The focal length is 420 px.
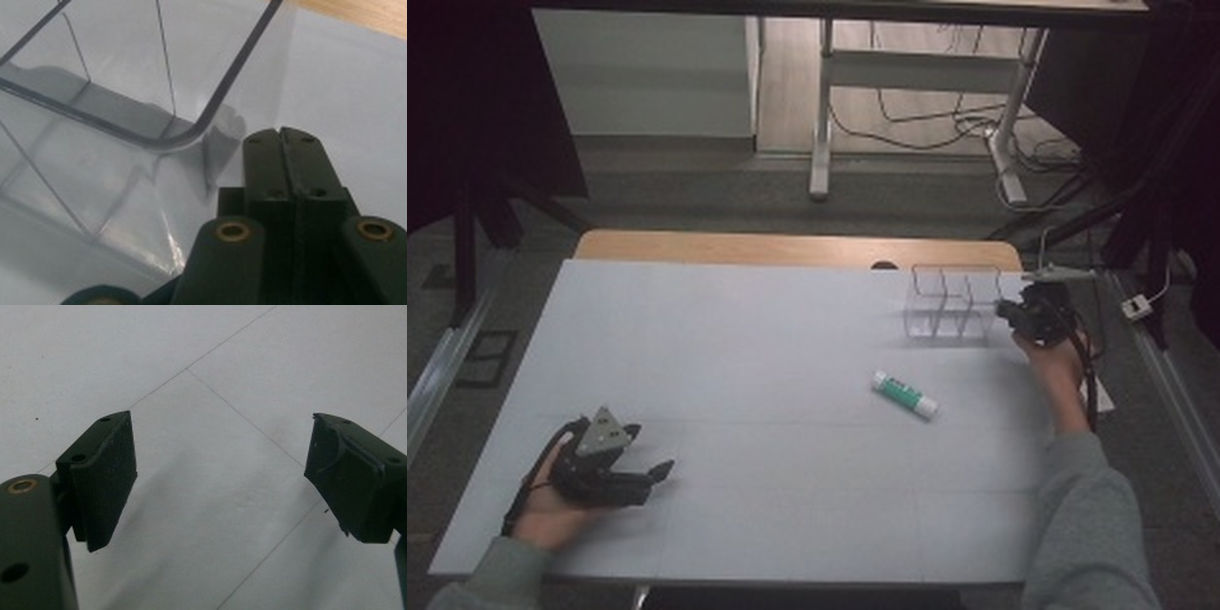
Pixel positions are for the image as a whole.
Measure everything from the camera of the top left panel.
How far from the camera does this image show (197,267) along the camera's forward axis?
0.06m

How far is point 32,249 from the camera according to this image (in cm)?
14.7

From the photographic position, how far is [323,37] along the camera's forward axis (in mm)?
195

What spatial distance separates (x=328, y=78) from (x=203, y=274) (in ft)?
0.47

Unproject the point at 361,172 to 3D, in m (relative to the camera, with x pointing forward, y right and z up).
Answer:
(0.155, 0.060, -0.008)

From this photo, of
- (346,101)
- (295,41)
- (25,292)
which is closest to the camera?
(25,292)

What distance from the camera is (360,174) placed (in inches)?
6.10

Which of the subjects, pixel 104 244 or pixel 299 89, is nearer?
pixel 104 244

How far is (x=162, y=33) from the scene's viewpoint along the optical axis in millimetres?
204

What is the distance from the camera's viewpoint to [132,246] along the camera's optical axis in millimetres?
141

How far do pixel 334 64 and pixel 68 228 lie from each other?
0.426ft

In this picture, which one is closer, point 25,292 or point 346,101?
point 25,292

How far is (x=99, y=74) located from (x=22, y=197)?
0.219 feet

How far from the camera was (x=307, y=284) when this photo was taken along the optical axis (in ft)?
0.25

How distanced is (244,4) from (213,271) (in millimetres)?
178

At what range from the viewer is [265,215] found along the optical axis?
78 millimetres

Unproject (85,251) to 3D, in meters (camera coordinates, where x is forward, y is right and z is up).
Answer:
(0.146, -0.039, -0.033)

